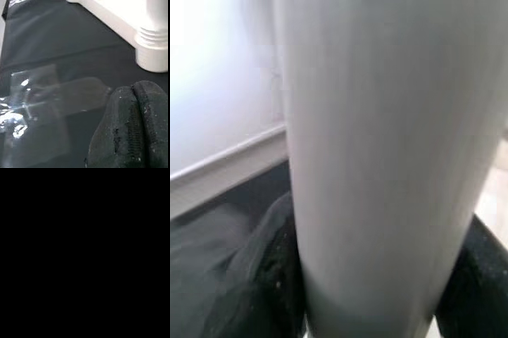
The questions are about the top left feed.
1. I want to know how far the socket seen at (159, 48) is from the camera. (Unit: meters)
0.228 m.
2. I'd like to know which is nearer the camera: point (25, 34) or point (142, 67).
Point (142, 67).
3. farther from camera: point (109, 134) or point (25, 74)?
Point (25, 74).
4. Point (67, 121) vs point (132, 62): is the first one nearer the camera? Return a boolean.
True
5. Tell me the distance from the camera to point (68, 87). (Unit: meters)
0.255 m.
